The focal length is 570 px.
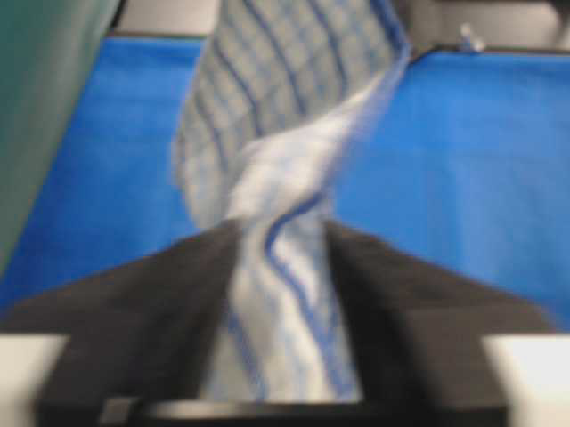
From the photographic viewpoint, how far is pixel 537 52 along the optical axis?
692mm

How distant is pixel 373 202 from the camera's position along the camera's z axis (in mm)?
604

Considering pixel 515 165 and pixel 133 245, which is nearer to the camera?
pixel 133 245

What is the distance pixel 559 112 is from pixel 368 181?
0.24 m

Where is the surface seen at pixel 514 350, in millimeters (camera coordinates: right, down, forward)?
(39, 23, 91)

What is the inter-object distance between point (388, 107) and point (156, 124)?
275 mm

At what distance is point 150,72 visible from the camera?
2.341ft

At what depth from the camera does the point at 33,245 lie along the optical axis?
1.949 feet

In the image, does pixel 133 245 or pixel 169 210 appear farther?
pixel 169 210

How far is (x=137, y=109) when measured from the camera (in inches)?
26.99

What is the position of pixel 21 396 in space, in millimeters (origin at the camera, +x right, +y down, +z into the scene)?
(-40, 29, 88)

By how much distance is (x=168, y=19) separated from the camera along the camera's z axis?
2.524 feet

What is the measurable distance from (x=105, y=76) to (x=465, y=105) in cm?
44.1

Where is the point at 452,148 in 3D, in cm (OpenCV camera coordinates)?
(20.0, -6.9, 63.6)

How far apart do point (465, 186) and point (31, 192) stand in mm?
468

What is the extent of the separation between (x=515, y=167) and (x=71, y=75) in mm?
509

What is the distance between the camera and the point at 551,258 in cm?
56.0

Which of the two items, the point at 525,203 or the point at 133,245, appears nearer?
the point at 133,245

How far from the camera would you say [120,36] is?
0.75 metres

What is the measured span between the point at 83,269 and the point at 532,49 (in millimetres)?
713

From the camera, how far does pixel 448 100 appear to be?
2.187 feet
